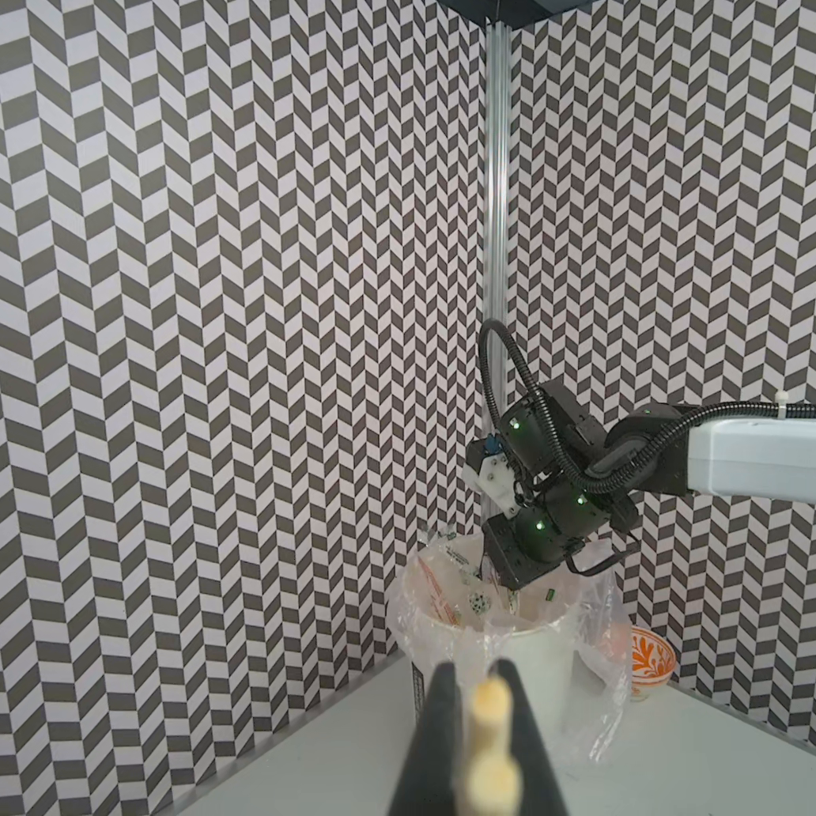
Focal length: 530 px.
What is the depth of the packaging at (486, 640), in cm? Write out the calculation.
Physical size ≈ 23.8 cm
Edges: (386, 612), (630, 680)
Size in the image = sqrt((630 - 386)^2 + (680 - 612)^2) = 253 px
Distance from the camera = focal length * physical size / size in the image = 530 * 23.8 / 253 = 49.9 cm
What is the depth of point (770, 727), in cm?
70.7
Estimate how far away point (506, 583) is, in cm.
48.7
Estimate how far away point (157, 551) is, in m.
0.566
